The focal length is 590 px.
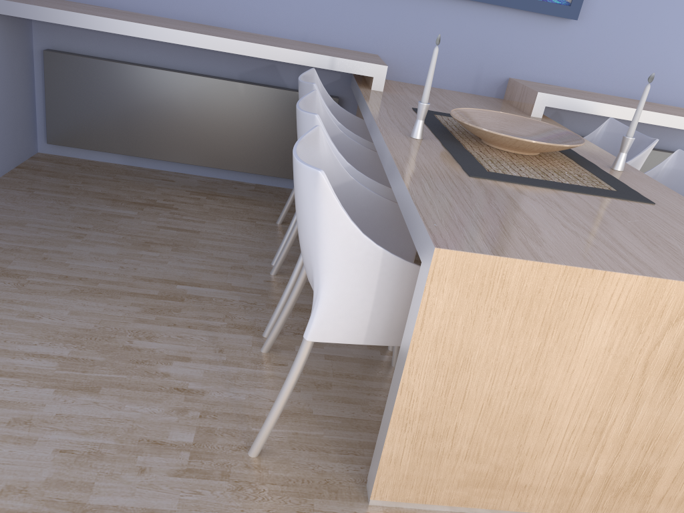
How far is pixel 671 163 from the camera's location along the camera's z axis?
7.87 ft

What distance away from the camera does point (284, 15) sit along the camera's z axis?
10.3 feet

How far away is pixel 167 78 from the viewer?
10.4 ft

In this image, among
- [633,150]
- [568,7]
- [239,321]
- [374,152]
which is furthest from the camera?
[568,7]

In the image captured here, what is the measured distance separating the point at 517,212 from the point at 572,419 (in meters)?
0.52

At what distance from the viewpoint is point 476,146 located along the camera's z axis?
2110 mm

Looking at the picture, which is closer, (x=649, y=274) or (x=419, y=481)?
(x=649, y=274)

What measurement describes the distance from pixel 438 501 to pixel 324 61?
2066 millimetres

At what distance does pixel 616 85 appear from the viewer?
3.41 m

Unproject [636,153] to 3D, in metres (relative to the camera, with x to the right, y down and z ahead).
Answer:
(1.35, -0.47, 2.73)

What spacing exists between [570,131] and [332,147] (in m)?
1.00

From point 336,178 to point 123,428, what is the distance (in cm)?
91

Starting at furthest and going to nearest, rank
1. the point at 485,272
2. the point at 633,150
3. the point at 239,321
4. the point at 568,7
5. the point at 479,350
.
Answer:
the point at 568,7 → the point at 633,150 → the point at 239,321 → the point at 479,350 → the point at 485,272

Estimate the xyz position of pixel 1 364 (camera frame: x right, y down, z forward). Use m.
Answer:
(-0.99, 0.31, 1.73)

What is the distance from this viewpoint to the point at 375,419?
1.79 meters

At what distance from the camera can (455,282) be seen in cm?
123

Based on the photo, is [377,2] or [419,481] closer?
[419,481]

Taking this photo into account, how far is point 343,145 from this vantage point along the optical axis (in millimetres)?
2284

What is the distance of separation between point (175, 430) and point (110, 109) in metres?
2.22

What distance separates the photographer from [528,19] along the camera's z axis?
10.6ft

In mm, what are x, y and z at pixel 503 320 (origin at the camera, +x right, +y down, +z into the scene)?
(347, 137, 1273)

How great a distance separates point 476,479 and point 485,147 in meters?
1.16

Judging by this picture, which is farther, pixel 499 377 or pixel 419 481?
pixel 419 481
